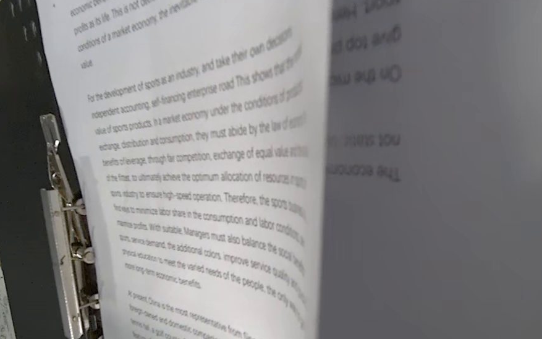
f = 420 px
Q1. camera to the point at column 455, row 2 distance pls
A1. about 7.8 centimetres

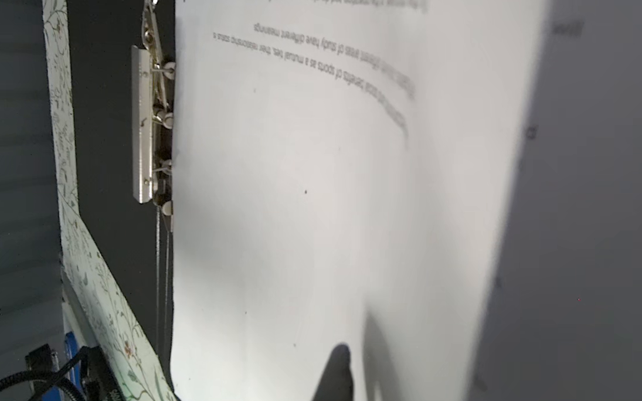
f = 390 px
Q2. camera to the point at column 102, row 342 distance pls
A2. about 46.6 centimetres

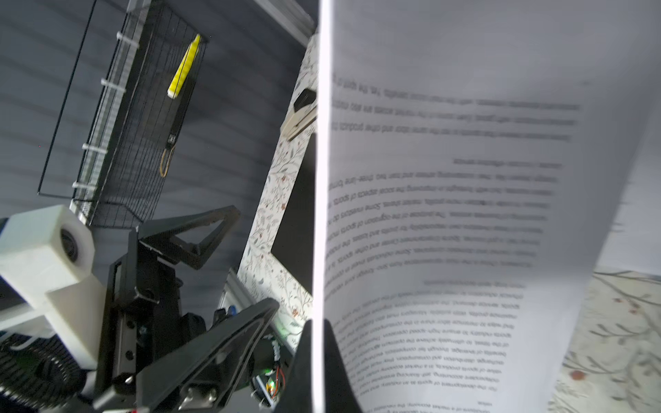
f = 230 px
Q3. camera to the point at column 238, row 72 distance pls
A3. about 62.5 centimetres

